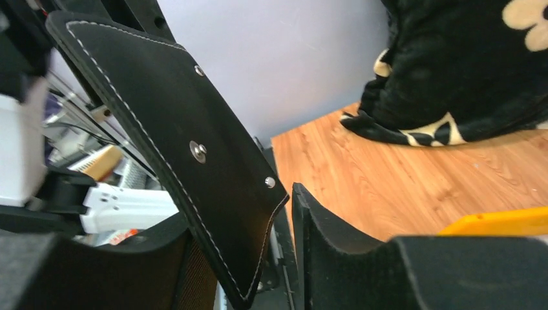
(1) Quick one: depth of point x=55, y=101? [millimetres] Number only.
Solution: 598
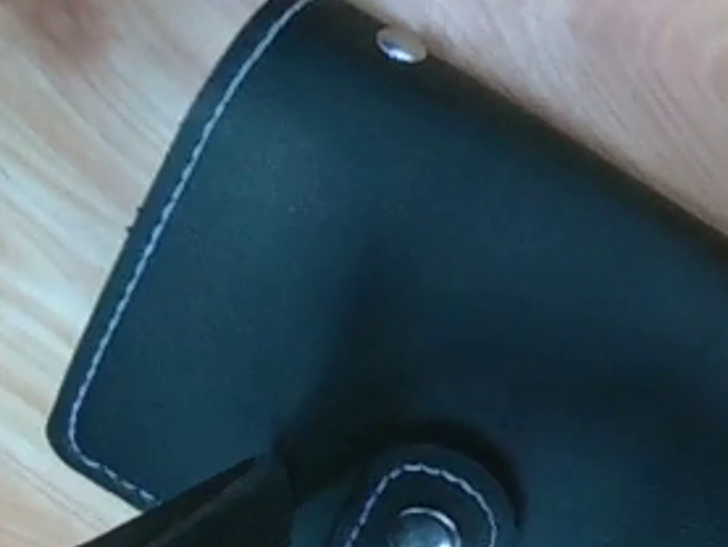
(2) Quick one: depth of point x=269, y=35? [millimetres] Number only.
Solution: 150
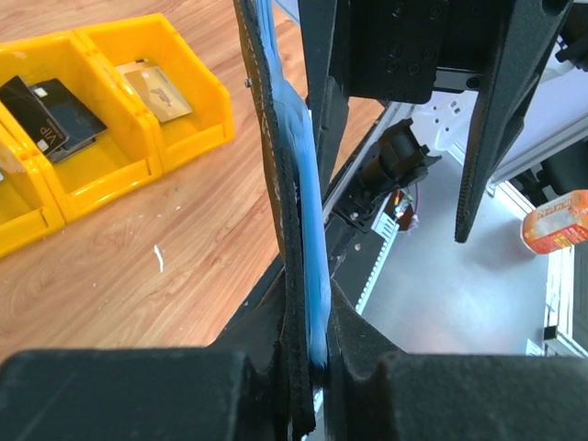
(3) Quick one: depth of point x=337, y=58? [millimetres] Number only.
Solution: 149
